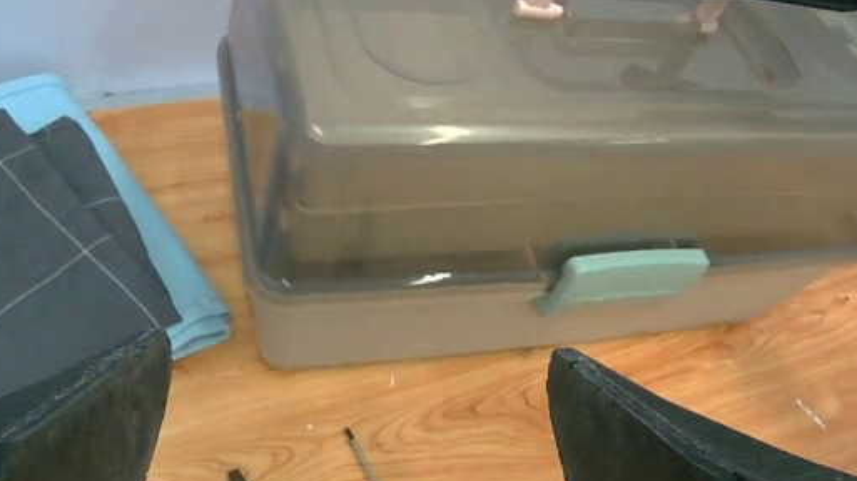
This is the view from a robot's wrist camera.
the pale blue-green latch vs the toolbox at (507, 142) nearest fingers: the toolbox
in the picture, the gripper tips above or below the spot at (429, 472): above
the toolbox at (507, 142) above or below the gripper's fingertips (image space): above
